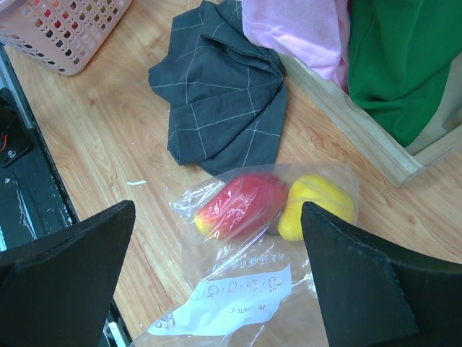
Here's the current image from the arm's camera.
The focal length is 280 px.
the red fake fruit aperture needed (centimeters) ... 7
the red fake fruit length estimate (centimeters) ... 10
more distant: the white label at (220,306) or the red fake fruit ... red fake fruit
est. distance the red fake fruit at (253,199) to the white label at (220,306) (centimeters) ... 12
